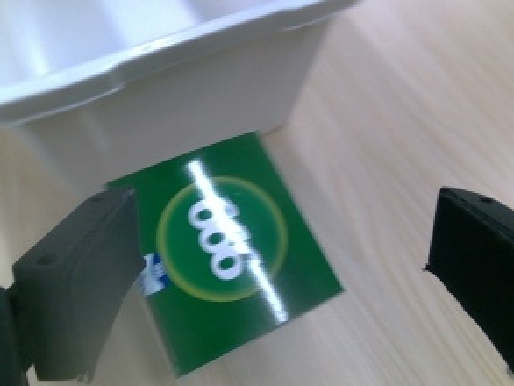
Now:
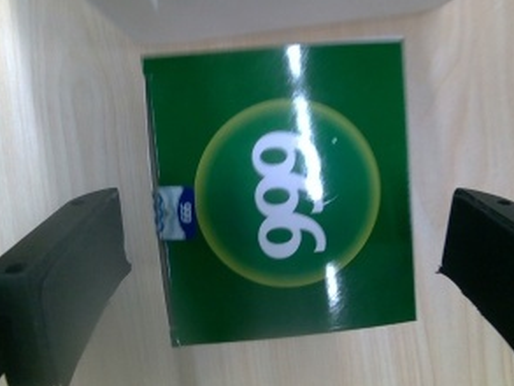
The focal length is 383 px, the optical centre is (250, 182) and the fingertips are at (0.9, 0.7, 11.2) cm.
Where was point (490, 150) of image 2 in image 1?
[366, 194]
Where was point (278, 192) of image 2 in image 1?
[216, 235]
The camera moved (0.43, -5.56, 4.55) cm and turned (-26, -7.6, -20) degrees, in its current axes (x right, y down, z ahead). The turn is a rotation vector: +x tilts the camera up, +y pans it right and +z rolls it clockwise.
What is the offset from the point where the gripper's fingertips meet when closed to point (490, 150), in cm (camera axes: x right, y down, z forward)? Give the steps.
In image 1: (366, 194)
Lens distortion: small
Corrected for the turn = (366, 194) rotated by (26, 7.6, 20) degrees = (454, 66)
Disparity in y = 66 - 150 = -84 px
Pixels from centre = 66 - 182 = -116 px
Depth = (focal length * move down - pixels from centre * move ahead) / disparity = (383 * (-5.56) - (-116) * 4.55) / (-84) = (-2129.48 - (-527.8)) / (-84) = -1601.68 / (-84) = 19.1 cm
Right of the camera = (x - centre x) * depth / focal length = (490 - 250) * 19.1 / 383 = 12.0 cm
Down from the camera = (y - centre y) * depth / focal length = (150 - 182) * 19.1 / 383 = -1.6 cm
From the fingertips = (right, down, depth) - fingertips = (12.0, -1.6, 19.1) - (0.9, 0.7, 11.2) = (11.1, -2.3, 7.9) cm
Between the fingers? no
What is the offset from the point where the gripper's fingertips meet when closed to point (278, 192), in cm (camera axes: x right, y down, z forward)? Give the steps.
In image 1: (216, 235)
Lens distortion: small
Corrected for the turn = (216, 235) rotated by (26, 7.6, 20) degrees = (281, 54)
Disparity in y = 54 - 192 = -138 px
Pixels from centre = 54 - 182 = -128 px
Depth = (focal length * move down - pixels from centre * move ahead) / disparity = (383 * (-5.56) - (-128) * 4.55) / (-138) = (-2129.48 - (-582.4)) / (-138) = -1547.08 / (-138) = 11.2 cm
Right of the camera = (x - centre x) * depth / focal length = (278 - 250) * 11.2 / 383 = 0.8 cm
Down from the camera = (y - centre y) * depth / focal length = (192 - 182) * 11.2 / 383 = 0.3 cm
From the fingertips = (right, down, depth) - fingertips = (0.8, 0.3, 11.2) - (0.9, 0.7, 11.2) = (-0.1, -0.4, 0.0) cm
Between the fingers? yes
